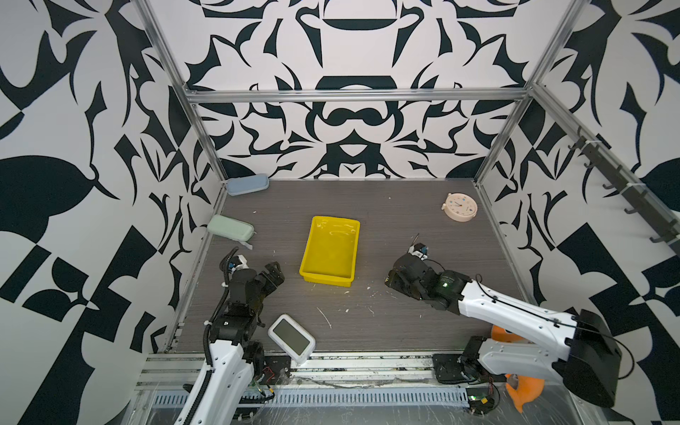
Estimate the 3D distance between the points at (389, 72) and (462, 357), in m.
0.879
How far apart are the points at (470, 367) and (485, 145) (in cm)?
86.8
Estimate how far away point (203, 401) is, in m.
0.465
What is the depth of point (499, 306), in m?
0.501
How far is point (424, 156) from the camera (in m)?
1.188
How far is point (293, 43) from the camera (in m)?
0.842
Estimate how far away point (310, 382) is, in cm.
73.5
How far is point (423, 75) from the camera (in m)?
0.920
